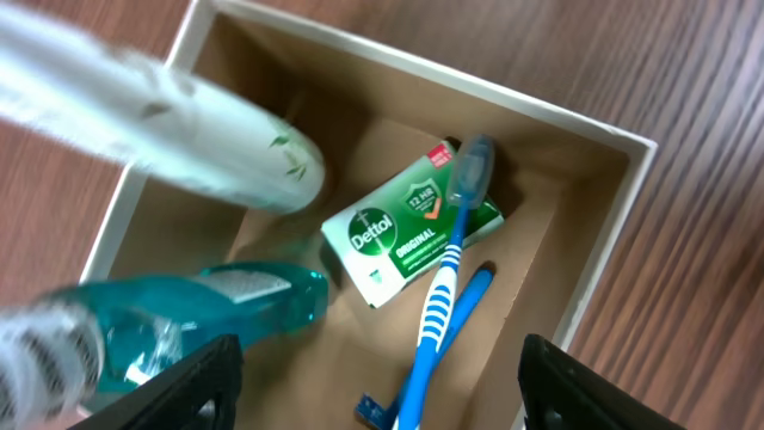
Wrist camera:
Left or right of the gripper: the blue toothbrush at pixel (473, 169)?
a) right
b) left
a) right
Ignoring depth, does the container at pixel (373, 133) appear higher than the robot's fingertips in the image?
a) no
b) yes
b) yes
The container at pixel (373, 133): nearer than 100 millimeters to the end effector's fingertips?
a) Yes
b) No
b) No
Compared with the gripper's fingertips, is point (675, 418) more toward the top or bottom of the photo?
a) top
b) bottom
b) bottom
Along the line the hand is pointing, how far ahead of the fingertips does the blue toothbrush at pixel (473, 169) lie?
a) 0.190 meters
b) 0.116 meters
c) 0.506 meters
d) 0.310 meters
b) 0.116 meters
